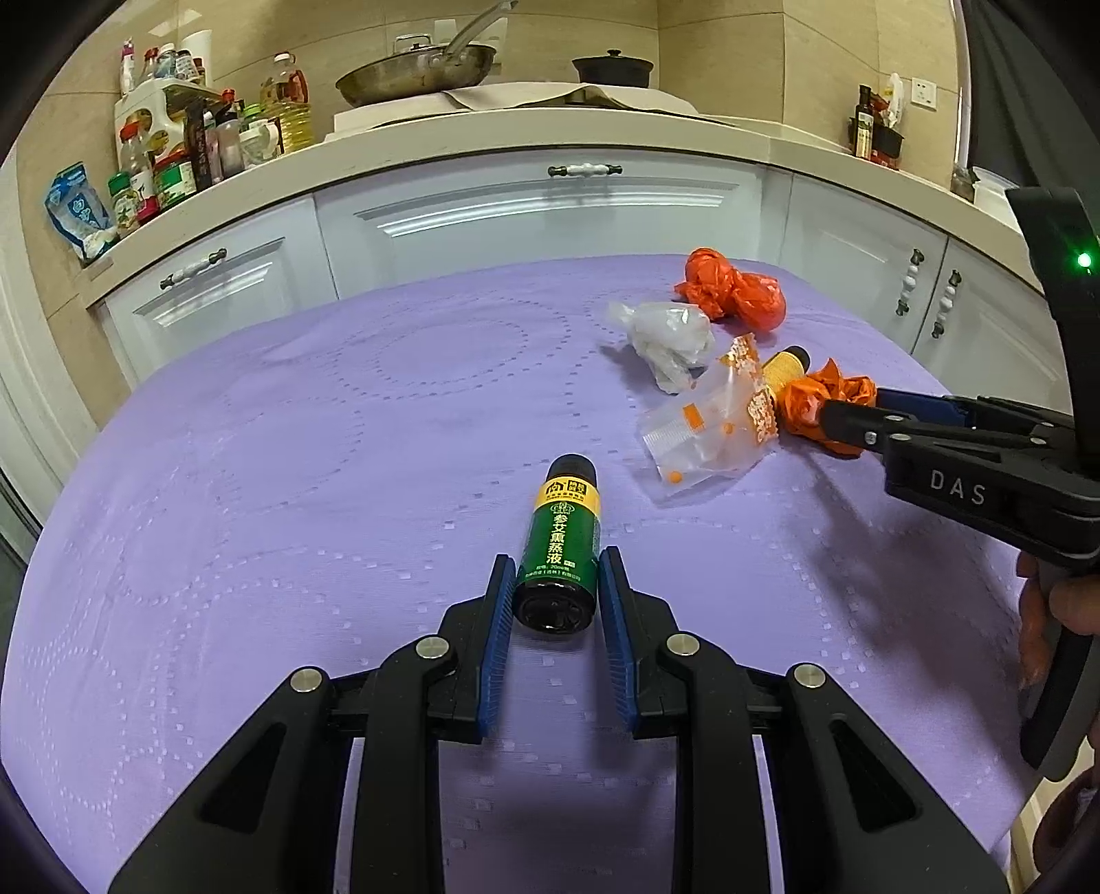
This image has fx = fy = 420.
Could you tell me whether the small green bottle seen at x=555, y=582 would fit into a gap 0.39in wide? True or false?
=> False
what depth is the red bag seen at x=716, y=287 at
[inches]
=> 10.2in
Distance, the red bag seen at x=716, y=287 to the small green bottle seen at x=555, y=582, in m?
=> 0.242m
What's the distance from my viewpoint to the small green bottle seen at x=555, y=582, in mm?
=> 108mm
